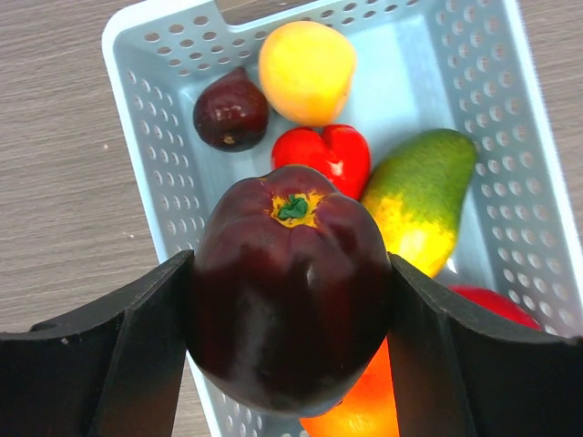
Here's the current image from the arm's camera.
**Can I get the width of the yellow fruit at <306, 58>?
(1) 0.8 inches (2) 1.4 inches (3) 2.3 inches**
(3) 2.3 inches

**In this picture, how far from the camera is the yellow fruit at <306, 58>?
(1) 3.8 inches (2) 8.1 inches (3) 11.9 inches (4) 5.6 inches**
(2) 8.1 inches

